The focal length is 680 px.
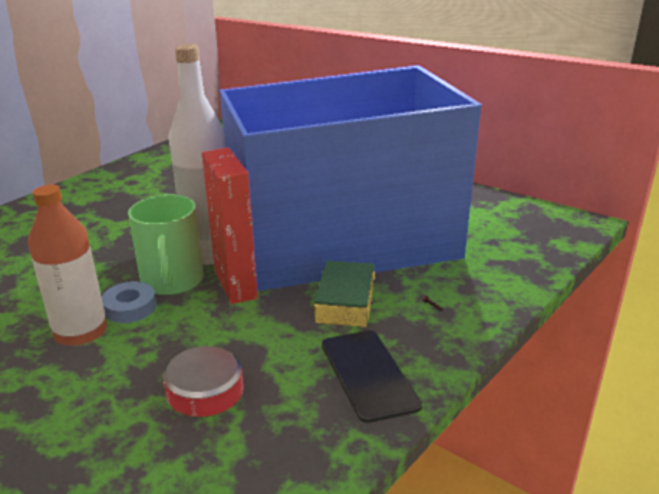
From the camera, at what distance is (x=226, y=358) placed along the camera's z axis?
0.731 metres

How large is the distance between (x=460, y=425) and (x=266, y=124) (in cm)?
83.2

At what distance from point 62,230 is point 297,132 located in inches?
11.81

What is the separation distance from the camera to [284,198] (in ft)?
2.822

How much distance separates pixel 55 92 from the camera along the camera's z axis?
3.918 ft

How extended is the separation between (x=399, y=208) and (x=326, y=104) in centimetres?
21.8

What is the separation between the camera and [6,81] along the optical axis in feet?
3.655

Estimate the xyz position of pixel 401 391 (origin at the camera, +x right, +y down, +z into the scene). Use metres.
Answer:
(0.075, 0.153, 0.726)

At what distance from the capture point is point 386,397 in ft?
2.356

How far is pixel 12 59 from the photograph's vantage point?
1112 millimetres

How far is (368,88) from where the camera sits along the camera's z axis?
103.2 centimetres

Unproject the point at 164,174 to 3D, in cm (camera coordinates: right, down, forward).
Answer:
(-31.4, -13.9, 127.2)

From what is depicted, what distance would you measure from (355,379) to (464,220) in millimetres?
317

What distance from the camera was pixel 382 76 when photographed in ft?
3.380

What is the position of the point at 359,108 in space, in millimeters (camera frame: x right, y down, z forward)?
(43, -208, 1043)

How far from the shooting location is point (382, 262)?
0.948 metres
